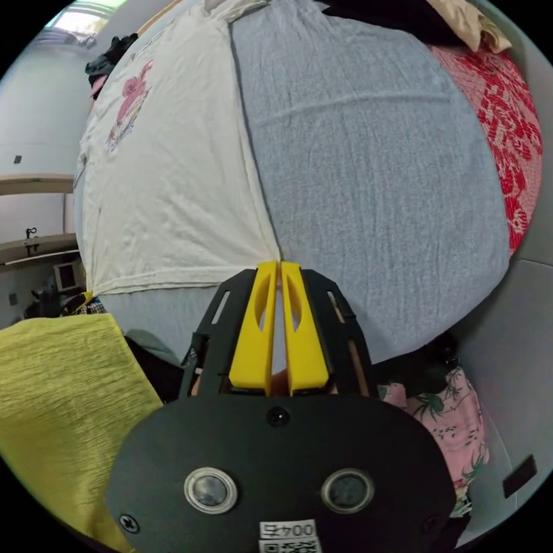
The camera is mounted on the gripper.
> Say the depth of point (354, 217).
16.5 cm
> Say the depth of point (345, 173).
15.8 cm
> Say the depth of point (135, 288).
31.1 cm
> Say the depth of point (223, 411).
4.6 cm
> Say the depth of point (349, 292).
17.9 cm
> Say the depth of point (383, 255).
16.1 cm
